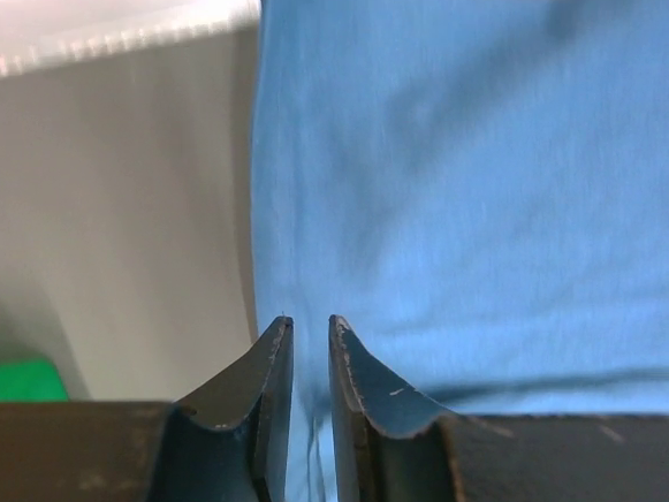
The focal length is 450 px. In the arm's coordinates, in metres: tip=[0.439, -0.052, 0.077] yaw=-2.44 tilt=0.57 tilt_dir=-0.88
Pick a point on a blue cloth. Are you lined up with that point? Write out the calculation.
Blue cloth: at (460, 147)
Going straight down, the gripper lands at: (309, 274)
Offset right in the picture ≈ 0.062 m
Offset up in the picture ≈ 0.055 m
Picture right, in the arm's axes = (cos(yaw), sin(yaw)) = (cos(-2.44), sin(-2.44)) = (-0.764, -0.645)
Picture up, in the arm's axes = (-sin(yaw), cos(yaw)) = (0.645, -0.764)
Move = offset right × picture right + offset up × picture up = 0.062 × (-0.764, -0.645) + 0.055 × (0.645, -0.764) = (-0.012, -0.082) m
Goal = tip + move = (0.439, -0.052) + (-0.012, -0.082) = (0.427, -0.134) m
Distance to move = √((-0.012)² + (-0.082)²) = 0.083 m
Lined up (within 0.02 m)? 0.083 ≥ 0.02, so no
